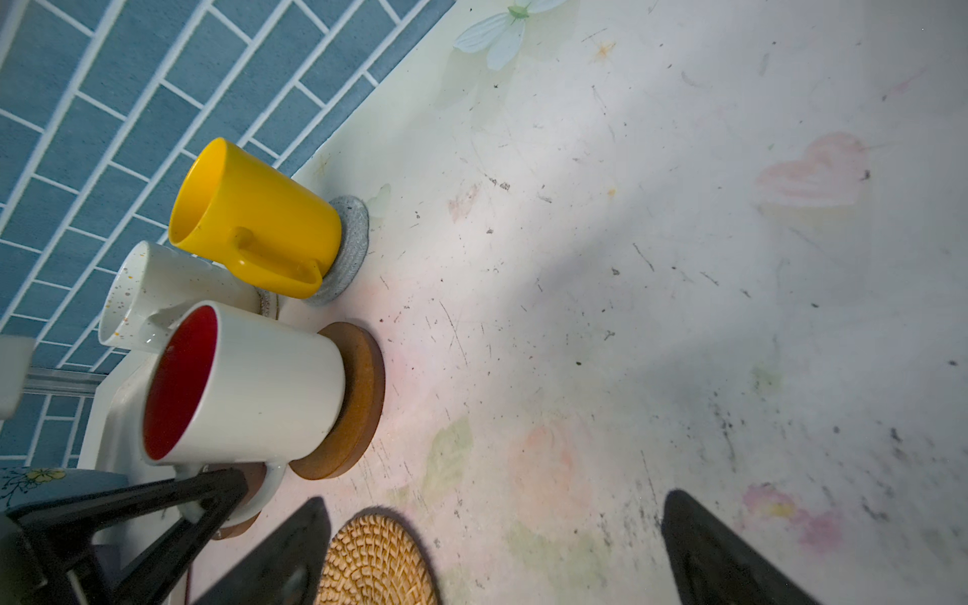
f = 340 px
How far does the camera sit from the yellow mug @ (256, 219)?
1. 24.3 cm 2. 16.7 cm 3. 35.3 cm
1
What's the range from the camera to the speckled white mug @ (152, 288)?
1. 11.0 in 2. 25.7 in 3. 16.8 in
1
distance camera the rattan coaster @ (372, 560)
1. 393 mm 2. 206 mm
2
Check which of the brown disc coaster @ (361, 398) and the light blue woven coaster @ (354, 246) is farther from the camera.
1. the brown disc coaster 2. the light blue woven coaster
2
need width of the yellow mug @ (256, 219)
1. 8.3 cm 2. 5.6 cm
1
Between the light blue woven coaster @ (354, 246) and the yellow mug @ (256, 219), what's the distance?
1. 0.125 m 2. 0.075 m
2
